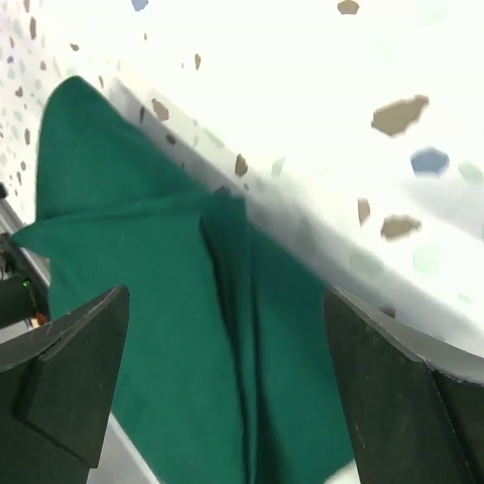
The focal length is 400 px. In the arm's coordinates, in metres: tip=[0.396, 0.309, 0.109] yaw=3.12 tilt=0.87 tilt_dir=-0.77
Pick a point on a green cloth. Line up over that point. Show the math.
Green cloth: pixel (226, 398)
Going straight down, the gripper lands at: (342, 238)
Error right in the picture ≈ -0.027 m
Error up in the picture ≈ -0.082 m
Picture right, in the arm's axes = (cos(yaw), sin(yaw)) = (cos(3.12), sin(3.12)) = (-1.000, 0.022)
Picture up, in the arm's axes = (-sin(yaw), cos(yaw)) = (-0.022, -1.000)
Move = error right · picture right + error up · picture up = -0.027 · (-1.000, 0.022) + (-0.082) · (-0.022, -1.000) = (0.029, 0.081) m
New position = tip + move = (0.396, 0.309) + (0.029, 0.081) = (0.425, 0.390) m
Distance to move = √(0.029² + 0.081²) = 0.086 m
Already lined up (within 0.02 m)? 0.086 ≥ 0.02, so no
